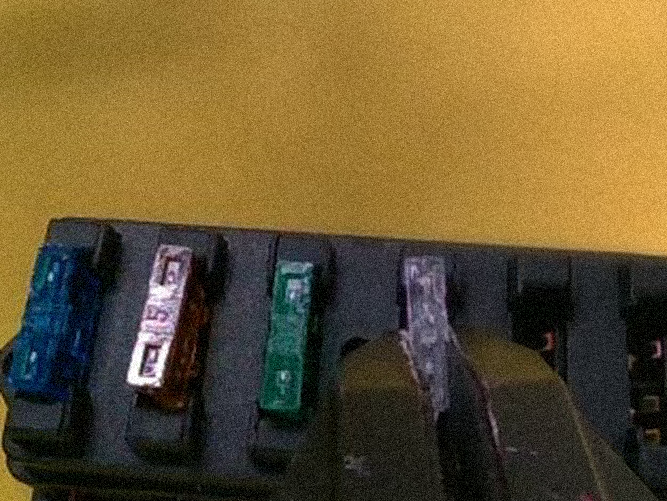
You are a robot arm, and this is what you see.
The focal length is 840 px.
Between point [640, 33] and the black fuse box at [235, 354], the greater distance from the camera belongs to point [640, 33].
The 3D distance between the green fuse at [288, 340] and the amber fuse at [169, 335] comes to 16 millimetres.
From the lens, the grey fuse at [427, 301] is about 106 millimetres away.
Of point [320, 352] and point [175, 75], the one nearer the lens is point [320, 352].
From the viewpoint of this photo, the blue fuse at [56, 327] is 116 millimetres away.
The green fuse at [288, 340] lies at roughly 114 millimetres from the camera.
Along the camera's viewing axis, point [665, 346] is 119 millimetres out.
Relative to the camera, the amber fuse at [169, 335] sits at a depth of 113 millimetres.
